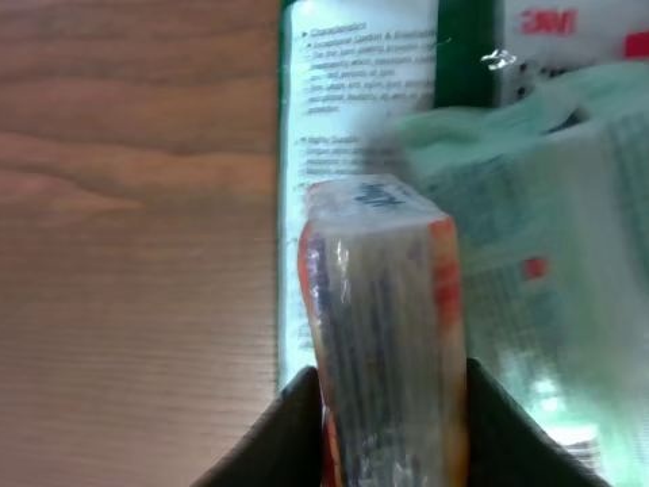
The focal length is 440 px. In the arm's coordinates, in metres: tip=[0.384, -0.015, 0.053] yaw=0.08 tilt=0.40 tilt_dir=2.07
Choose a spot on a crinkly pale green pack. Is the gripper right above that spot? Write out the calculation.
Crinkly pale green pack: at (637, 318)
Spot straight below the gripper: (379, 402)
Error right in the image: about 0.058 m
Error up in the image: about 0.015 m
Image right, in the arm's axes = (cos(yaw), sin(yaw)) = (cos(0.08), sin(0.08)) = (0.997, 0.080)
Image up, in the arm's axes = (-sin(yaw), cos(yaw)) = (-0.080, 0.997)
Move = error right * image right + error up * image up = 0.058 * (0.997, 0.080) + 0.015 * (-0.080, 0.997) = (0.057, 0.020) m
Goal = tip + move = (0.384, -0.015) + (0.057, 0.020) = (0.441, 0.005) m
Length of the move = sqrt(0.057^2 + 0.020^2) = 0.060 m
Lined up (within 0.02 m)? 0.060 >= 0.02, so no
